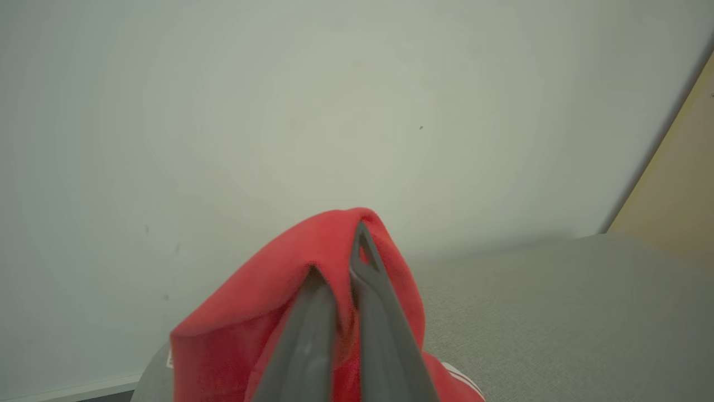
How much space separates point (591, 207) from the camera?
67.1 centimetres

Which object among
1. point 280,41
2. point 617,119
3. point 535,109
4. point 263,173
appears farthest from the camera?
point 617,119

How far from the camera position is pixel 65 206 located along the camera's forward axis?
0.315 meters

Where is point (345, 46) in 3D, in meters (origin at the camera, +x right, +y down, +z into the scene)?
(-0.014, -0.215, 0.322)

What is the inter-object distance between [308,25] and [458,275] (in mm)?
362

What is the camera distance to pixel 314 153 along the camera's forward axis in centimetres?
38.3

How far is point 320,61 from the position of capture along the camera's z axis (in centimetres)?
32.2

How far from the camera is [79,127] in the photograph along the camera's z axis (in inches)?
11.04

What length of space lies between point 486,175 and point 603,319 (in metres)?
0.281

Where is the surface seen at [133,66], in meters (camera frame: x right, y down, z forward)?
(-0.233, -0.164, 0.269)

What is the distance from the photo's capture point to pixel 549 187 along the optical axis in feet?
1.880

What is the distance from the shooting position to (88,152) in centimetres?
29.5

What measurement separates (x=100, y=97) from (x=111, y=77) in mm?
26

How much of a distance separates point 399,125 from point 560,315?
327 millimetres

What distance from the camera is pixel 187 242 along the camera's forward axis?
391mm

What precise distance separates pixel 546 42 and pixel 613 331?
412 mm

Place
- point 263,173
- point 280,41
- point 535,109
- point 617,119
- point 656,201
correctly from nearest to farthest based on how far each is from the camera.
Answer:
1. point 280,41
2. point 263,173
3. point 535,109
4. point 617,119
5. point 656,201

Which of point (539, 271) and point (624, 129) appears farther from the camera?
point (624, 129)

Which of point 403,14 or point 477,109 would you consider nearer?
point 403,14

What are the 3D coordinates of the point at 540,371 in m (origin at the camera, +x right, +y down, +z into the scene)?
(0.175, 0.141, 0.249)

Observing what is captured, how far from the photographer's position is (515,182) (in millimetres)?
530

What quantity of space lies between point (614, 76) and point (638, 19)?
0.091 metres

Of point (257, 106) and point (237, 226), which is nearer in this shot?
point (257, 106)
